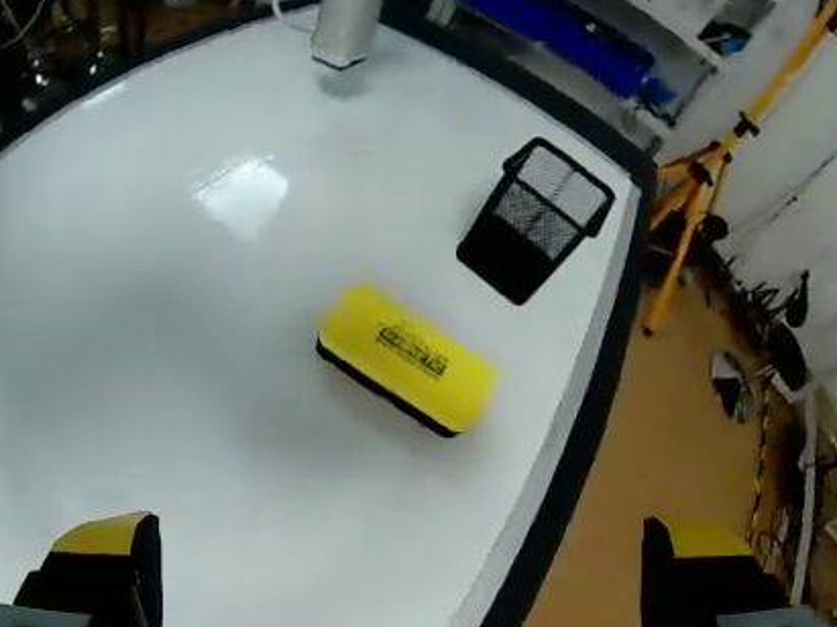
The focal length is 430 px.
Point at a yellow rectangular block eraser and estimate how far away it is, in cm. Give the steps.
Position in the image: (375, 338)
Edge pixels: (331, 309), (483, 411)
Size in the image = √((483 - 331)² + (411 - 309)²) = 183 px
True size ≈ 11.2 cm
Distance from the camera = focal length × true size / size in the image = 430 × 11.2 / 183 = 26.3 cm
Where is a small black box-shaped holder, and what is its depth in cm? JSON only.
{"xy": [546, 204], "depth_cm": 26.5}
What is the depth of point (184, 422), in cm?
22.9
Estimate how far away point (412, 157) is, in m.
0.395
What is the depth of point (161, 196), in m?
0.297
